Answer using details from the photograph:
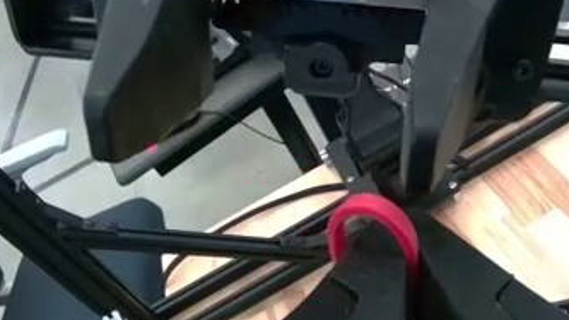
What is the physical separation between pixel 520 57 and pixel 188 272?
717 mm

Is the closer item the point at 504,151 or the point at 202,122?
the point at 504,151

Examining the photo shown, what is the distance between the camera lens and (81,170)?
9.665ft

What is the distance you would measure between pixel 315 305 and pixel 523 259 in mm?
586

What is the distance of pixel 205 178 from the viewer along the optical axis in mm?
2447

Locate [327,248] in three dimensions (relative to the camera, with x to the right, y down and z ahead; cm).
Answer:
(5.5, 11.1, 69.7)

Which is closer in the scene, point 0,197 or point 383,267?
point 383,267

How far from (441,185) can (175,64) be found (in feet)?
2.012

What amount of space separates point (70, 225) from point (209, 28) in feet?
1.630

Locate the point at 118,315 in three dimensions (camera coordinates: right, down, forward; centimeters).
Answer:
(-18.7, 17.8, 66.9)

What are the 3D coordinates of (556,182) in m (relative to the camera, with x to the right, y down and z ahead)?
(0.327, 0.027, 0.635)

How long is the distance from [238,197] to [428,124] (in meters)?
2.189

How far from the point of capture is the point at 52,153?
1535mm

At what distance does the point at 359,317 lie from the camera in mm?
64

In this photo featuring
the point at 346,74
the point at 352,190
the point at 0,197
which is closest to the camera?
the point at 346,74

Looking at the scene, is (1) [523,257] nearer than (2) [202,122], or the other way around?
(1) [523,257]

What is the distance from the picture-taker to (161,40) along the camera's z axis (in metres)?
0.108

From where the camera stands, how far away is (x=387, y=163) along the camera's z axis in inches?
26.13

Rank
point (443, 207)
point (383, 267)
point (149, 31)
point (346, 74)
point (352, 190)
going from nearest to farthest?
1. point (383, 267)
2. point (149, 31)
3. point (346, 74)
4. point (443, 207)
5. point (352, 190)

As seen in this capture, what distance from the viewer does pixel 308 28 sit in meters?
0.162

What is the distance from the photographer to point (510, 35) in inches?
5.13

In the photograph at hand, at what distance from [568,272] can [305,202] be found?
37.3 cm

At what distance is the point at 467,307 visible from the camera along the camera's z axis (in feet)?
0.214
